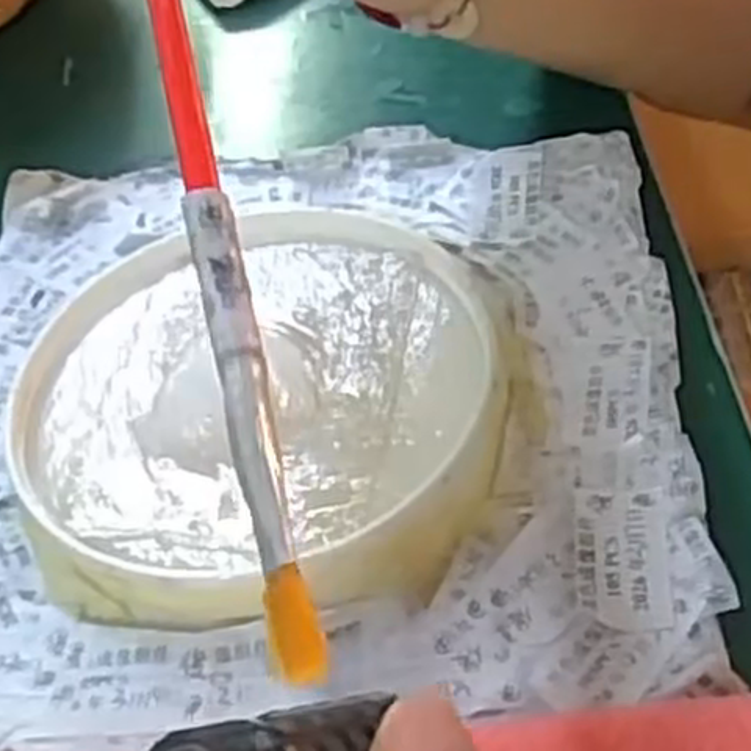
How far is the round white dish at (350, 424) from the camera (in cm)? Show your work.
Endpoints: (7, 412), (507, 412)
True span ≈ 12.6 cm
Span in the image = 507 - 7 = 500 px
Focal length ≈ 1110 px
Depth = focal length × true span / span in the image = 1110 × 12.6 / 500 = 28.0 cm
